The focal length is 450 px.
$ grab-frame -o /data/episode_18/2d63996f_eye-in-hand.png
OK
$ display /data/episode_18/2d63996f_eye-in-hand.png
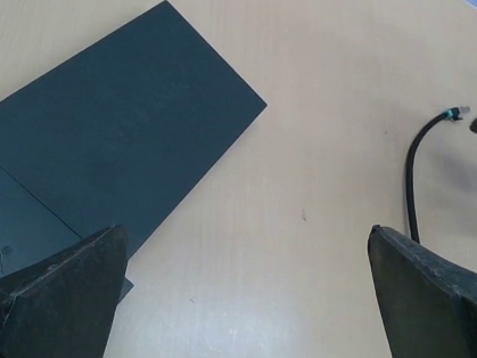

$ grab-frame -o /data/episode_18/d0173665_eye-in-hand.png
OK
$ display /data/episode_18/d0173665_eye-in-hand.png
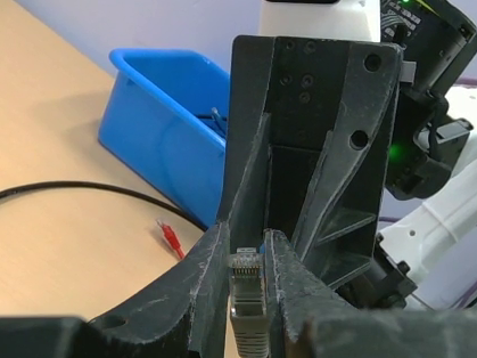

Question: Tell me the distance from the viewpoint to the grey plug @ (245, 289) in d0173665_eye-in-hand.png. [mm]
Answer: Its depth is about 141 mm.

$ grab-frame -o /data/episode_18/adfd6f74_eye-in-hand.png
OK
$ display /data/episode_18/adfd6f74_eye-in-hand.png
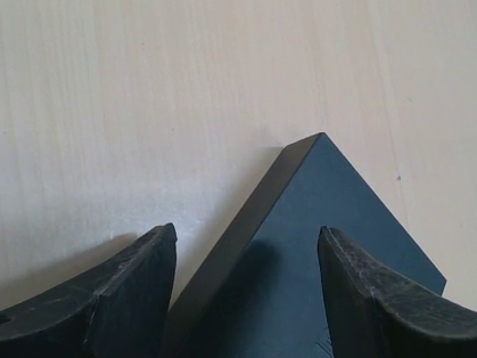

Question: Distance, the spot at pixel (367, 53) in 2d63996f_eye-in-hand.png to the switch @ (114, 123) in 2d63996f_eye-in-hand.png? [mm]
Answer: Looks like 299 mm.

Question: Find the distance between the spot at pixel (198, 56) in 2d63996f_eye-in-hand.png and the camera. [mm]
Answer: It's roughly 295 mm from the lens.

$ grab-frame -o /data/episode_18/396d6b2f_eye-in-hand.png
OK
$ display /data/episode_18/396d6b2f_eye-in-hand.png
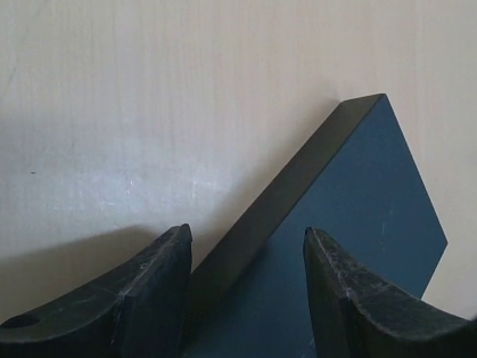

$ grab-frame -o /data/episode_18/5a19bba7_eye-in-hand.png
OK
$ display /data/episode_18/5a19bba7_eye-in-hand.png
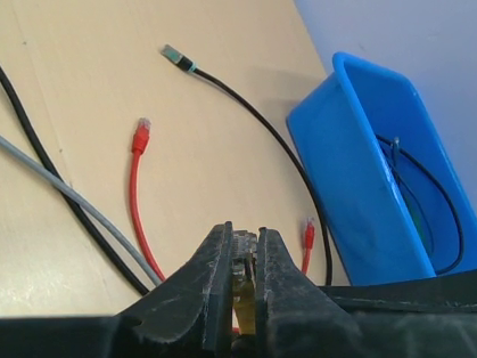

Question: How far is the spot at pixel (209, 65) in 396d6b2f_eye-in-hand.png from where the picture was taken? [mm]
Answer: Its depth is about 171 mm.

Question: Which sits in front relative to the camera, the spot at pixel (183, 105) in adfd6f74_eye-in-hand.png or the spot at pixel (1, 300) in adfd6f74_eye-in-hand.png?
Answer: The spot at pixel (1, 300) in adfd6f74_eye-in-hand.png is nearer the lens.

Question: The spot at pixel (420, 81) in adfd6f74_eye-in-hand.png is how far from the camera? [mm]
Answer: Its depth is about 268 mm.

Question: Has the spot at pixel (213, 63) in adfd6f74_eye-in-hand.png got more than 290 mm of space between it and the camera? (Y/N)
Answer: N

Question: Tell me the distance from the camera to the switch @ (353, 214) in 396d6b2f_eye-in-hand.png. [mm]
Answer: Somewhere near 187 mm.

